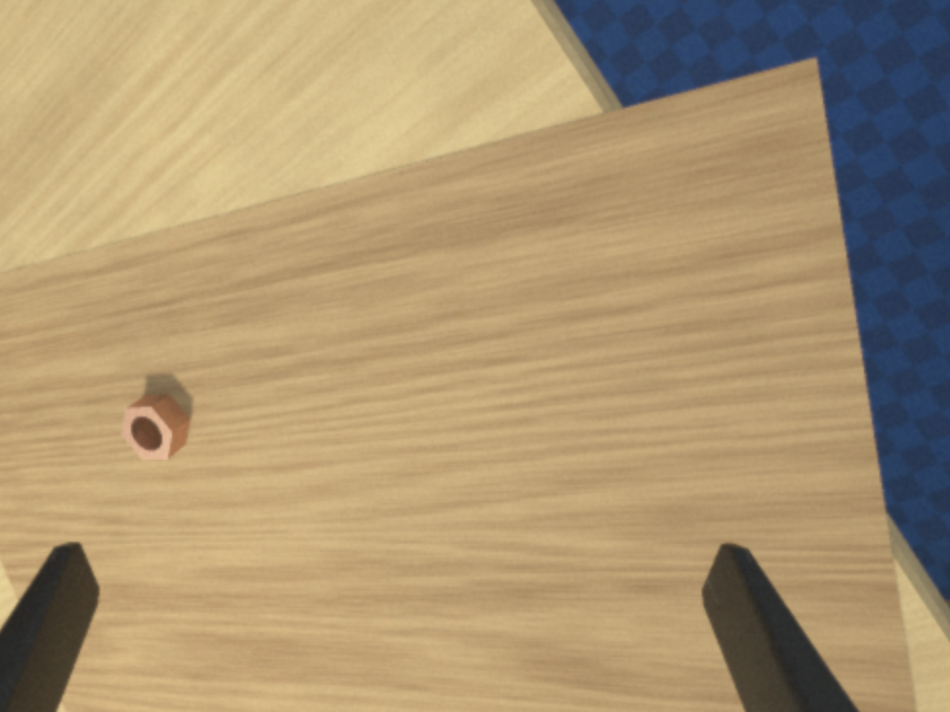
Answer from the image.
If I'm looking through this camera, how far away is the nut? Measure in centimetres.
roughly 24.4 cm

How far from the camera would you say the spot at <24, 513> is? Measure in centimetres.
roughly 28.8 cm

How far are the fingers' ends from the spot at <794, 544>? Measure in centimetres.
roughly 12.6 cm

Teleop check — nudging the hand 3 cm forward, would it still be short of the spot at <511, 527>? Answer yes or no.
yes

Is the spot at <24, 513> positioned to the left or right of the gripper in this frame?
left

